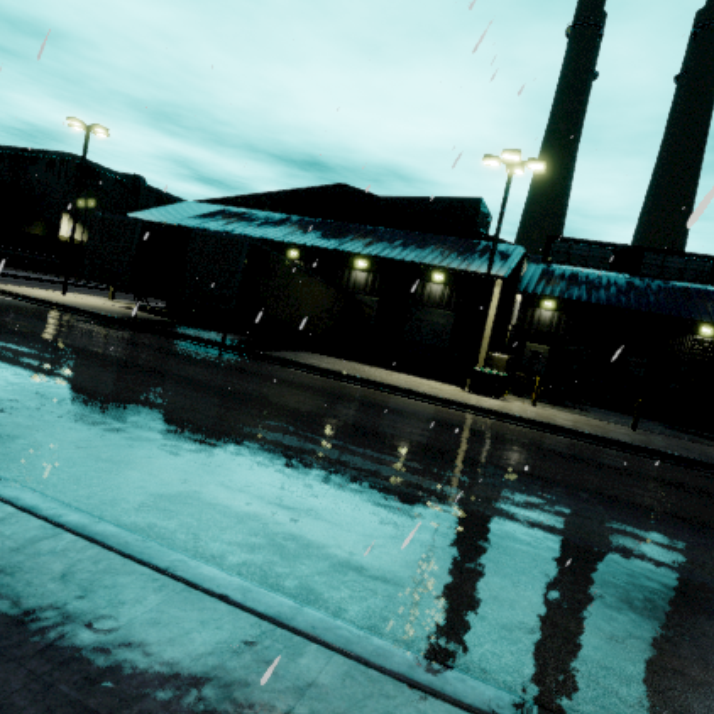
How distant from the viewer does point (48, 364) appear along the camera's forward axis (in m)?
12.4

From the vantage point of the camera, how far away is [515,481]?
10446 millimetres

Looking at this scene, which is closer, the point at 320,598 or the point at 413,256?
the point at 320,598

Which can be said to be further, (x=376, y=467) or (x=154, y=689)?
(x=376, y=467)

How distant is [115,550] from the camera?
431cm

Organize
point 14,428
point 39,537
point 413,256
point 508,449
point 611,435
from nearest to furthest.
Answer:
point 39,537 → point 14,428 → point 508,449 → point 611,435 → point 413,256

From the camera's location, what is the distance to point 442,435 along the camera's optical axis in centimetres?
1357

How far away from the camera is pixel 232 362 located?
19.2 meters

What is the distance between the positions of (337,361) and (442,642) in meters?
20.7

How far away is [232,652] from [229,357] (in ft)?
57.6

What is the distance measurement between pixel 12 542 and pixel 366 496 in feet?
15.2

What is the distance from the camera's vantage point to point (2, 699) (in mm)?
2680

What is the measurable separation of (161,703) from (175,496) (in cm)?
365

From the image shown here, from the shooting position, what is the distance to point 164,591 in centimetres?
392

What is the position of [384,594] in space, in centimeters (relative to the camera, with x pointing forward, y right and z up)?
(508, 26, -225)

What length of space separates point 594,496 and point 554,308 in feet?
92.0

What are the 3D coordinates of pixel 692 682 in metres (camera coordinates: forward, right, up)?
(4.69, 2.89, -2.82)

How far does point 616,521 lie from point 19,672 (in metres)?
8.84

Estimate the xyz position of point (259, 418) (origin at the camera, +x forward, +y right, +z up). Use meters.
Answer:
(11.31, -2.05, -1.32)

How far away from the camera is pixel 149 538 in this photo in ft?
16.6

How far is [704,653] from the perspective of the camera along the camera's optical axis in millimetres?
5236

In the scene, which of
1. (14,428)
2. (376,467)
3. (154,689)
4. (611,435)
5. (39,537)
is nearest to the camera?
(154,689)

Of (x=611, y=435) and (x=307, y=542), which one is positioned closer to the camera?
(x=307, y=542)
